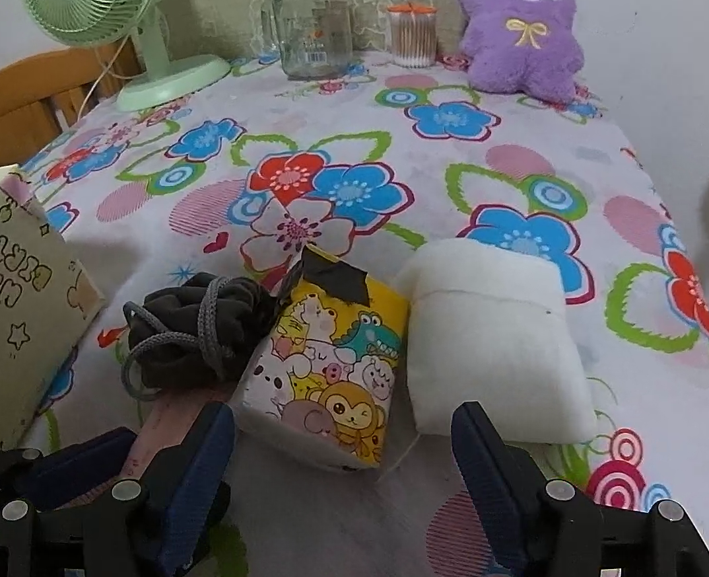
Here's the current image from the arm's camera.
deeper of the spot at <626, 529> and the spot at <377, 296> ... spot at <377, 296>
deeper of the spot at <415, 77> and the spot at <570, 242> ... spot at <415, 77>
deeper of the spot at <294, 492> and the spot at <153, 483> ... spot at <294, 492>
measured distance the spot at <626, 529> to the spot at <92, 192> (mm) ... 397
lens-to-spot at <92, 192> distance (mm) ... 296
real distance the spot at <377, 296> to the spot at <153, 483> (mm) ... 107
the spot at <415, 77> distance from the spot at <570, 242> (mm) ... 287
